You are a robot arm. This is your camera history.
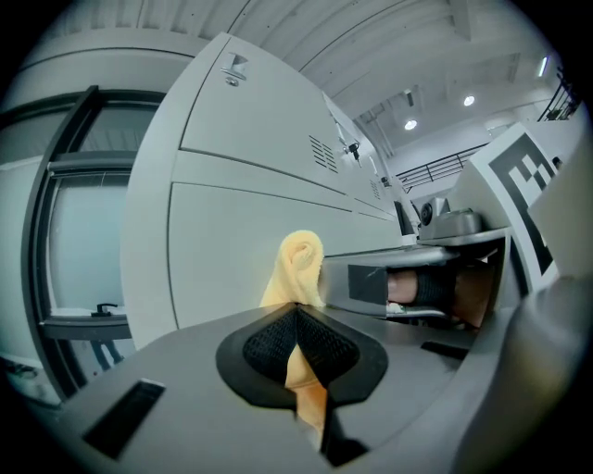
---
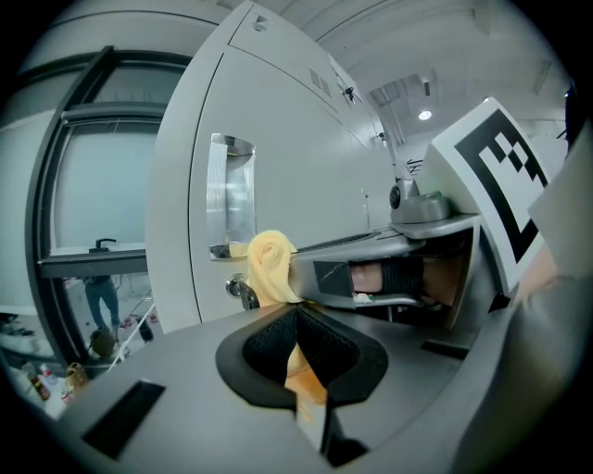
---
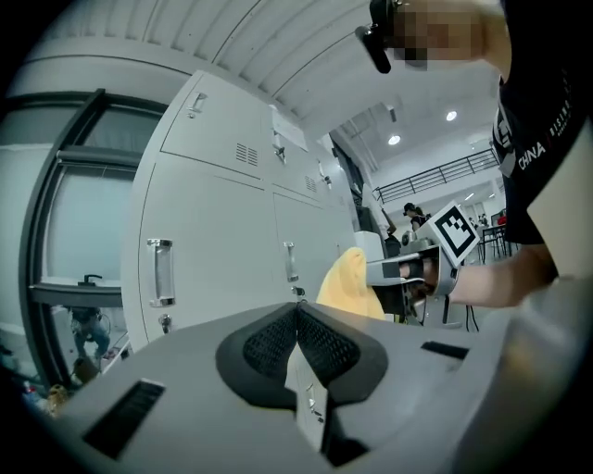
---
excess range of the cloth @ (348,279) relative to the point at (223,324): 93 millimetres
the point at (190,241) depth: 214 millimetres
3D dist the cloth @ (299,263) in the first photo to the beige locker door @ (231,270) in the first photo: 52 millimetres
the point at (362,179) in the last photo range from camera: 5255 millimetres
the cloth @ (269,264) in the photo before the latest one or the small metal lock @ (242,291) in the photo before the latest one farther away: the small metal lock
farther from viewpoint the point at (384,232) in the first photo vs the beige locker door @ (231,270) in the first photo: the point at (384,232) in the first photo
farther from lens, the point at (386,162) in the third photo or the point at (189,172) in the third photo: the point at (386,162) in the third photo
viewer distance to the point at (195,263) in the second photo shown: 92 millimetres
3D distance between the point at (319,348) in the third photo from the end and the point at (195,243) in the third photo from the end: 108 millimetres
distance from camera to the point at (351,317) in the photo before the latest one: 78 millimetres
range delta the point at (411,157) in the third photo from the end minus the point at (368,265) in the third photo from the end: 4266 millimetres
